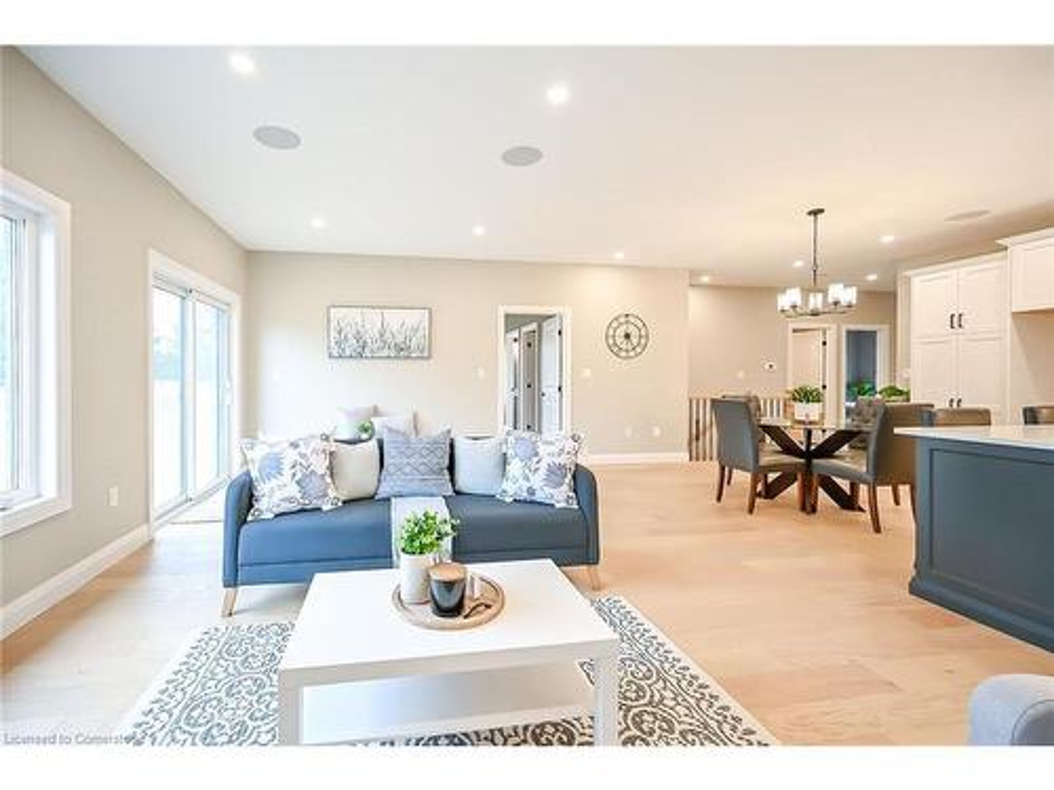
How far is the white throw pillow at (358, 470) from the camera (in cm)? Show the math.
Endpoints: (355, 443), (355, 500)
Physical size ≈ 31.2 cm
Apparent size = 500 − 443 = 57 px
Focal length ≈ 540 px
Depth = focal length × physical size ÷ apparent size = 540 × 31.2 ÷ 57 = 295.6 cm
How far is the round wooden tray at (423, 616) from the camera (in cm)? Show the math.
Endpoints: (396, 609), (505, 592)
Physical size ≈ 33.1 cm
Apparent size = √((505 − 396)² + (609 − 592)²) = 110 px
Depth = focal length × physical size ÷ apparent size = 540 × 33.1 ÷ 110 = 162.5 cm
